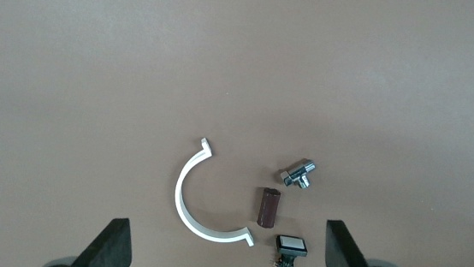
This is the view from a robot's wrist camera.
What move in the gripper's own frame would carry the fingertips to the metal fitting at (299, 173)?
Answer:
3.7 in right, then 2.8 in down, then 15.1 in forward.
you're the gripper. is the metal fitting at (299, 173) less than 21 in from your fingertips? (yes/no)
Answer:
Yes.
